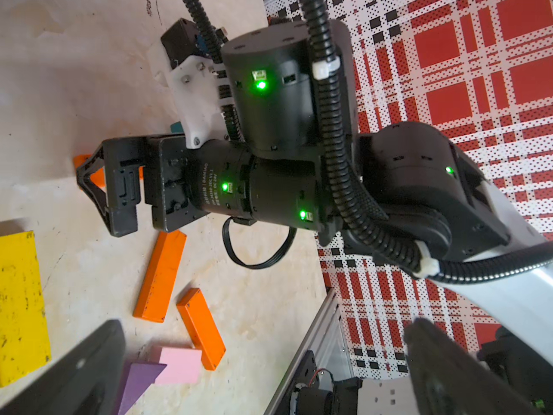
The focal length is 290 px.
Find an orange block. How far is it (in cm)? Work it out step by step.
Position in the image: (192, 307)
Endpoints: (186, 292), (218, 364)
Size in pixels = sqrt((218 - 186)^2 + (364 - 292)^2) = 79 px
True size: about 9.3 cm
Distance = focal length * true size / size in pixels = 290 * 9.3 / 79 = 34.1 cm
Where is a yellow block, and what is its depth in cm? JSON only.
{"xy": [6, 255], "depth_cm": 19.5}
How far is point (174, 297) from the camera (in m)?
0.326
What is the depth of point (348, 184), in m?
0.137
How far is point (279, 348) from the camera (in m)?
0.489
